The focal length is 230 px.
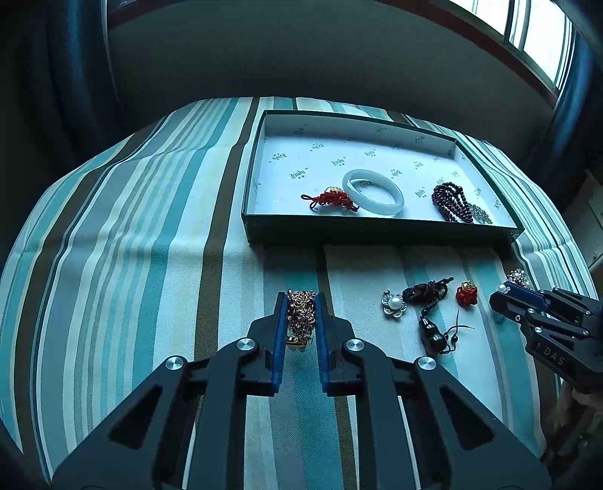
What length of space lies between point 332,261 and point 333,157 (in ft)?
0.508

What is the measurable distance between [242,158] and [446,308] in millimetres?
275

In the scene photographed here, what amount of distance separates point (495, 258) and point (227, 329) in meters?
0.291

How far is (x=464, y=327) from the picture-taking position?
0.154 metres

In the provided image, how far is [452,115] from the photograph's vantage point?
667mm

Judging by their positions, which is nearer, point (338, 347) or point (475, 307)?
point (338, 347)

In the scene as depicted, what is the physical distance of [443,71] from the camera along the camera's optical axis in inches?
20.85

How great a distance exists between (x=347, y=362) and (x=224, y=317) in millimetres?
106

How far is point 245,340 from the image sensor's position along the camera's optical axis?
7.8 cm

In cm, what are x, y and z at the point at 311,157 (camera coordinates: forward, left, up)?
(27.4, -1.2, 10.8)

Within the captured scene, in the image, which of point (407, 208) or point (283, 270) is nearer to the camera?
point (283, 270)

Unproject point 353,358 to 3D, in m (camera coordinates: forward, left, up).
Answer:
(0.073, -0.018, -0.040)

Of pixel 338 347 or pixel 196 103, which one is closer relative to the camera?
pixel 338 347

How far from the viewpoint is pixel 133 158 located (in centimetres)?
28.6

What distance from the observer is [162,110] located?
23.97 inches

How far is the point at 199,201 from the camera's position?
21.7 centimetres

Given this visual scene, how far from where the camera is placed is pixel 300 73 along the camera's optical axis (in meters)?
0.581

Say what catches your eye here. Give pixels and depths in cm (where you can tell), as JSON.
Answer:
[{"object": "dark green box", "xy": [377, 230], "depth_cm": 18.0}, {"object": "bunched rose-gold chain bracelet", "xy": [300, 315]}, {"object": "red knot charm", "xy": [332, 199], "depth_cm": 21.4}, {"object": "white bangle", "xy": [373, 192]}, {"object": "dark bead bracelet", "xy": [450, 202]}]
